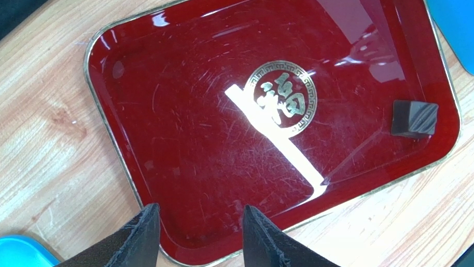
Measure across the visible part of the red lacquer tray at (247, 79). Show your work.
Actual size ≈ 24.8 cm
Opposite edges: (122, 161), (433, 28)
Size in the image = sqrt((433 - 122)^2 + (161 - 28)^2) = 338 px
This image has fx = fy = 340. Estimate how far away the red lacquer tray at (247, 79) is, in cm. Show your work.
Depth = focal length * actual size / size in the image = 340 * 24.8 / 338 = 24.9 cm
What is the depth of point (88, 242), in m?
0.232
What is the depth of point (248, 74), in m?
0.240
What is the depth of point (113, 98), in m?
0.228
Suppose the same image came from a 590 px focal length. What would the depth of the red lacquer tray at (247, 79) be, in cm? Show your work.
Depth = focal length * actual size / size in the image = 590 * 24.8 / 338 = 43.3 cm
